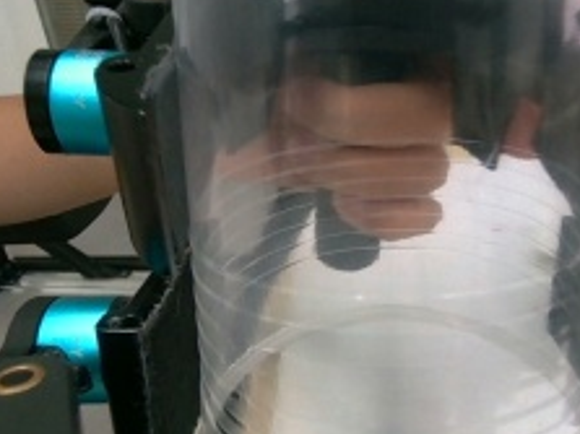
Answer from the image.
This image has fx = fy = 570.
Which of the surface at column 159, row 9 and the surface at column 40, row 263 is at the greater distance from the camera? The surface at column 40, row 263.
The surface at column 1, row 19 — depth in meters? 2.75 meters.
What is the distance between the camera and the surface at column 68, row 274 in meters? 1.91 meters.
I need to know if the surface at column 22, row 157 is closer than 0.9 meters to the camera. Yes.
Give me the range from the camera to the surface at column 87, row 261. I need it in meters. 1.89 meters.
